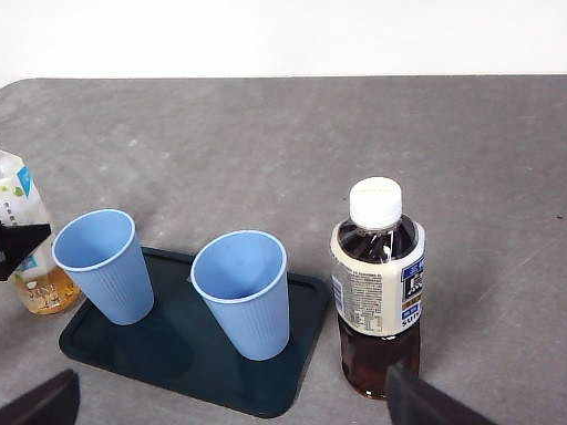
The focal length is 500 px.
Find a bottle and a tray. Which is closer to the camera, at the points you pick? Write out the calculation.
Bottle: pixel (377, 246), depth ≈ 31.2 cm
Tray: pixel (177, 351), depth ≈ 49.9 cm
Compare the depths: 31.2 < 49.9
Closer to the camera: bottle
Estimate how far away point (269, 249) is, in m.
0.439
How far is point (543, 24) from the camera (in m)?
0.642
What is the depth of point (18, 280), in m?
0.539
